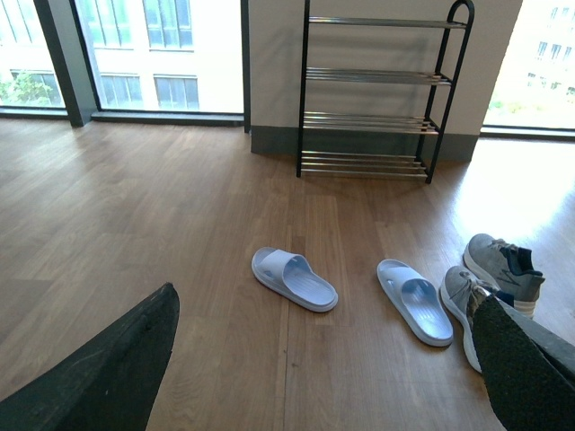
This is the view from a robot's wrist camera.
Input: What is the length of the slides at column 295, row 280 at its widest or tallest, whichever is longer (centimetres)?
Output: 23.0
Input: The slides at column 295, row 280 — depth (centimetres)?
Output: 81.5
